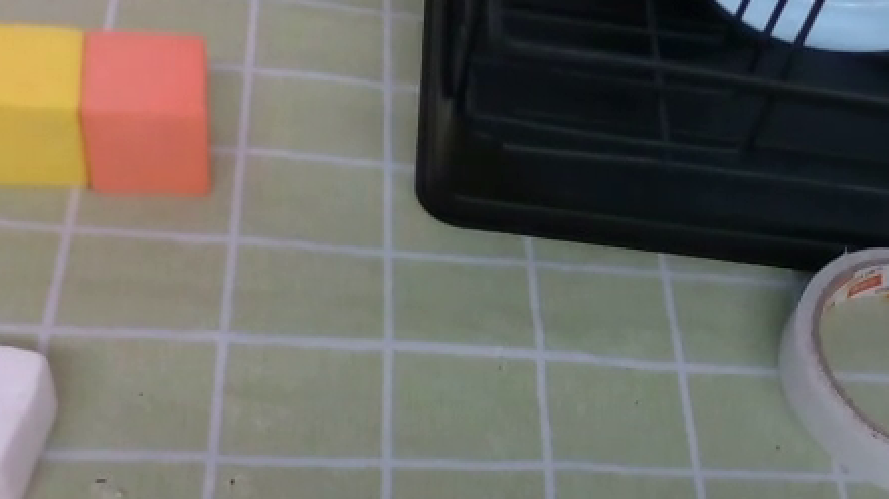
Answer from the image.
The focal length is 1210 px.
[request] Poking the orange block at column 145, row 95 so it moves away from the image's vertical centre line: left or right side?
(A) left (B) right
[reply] B
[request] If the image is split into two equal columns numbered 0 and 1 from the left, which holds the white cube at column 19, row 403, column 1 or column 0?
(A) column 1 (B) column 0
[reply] B
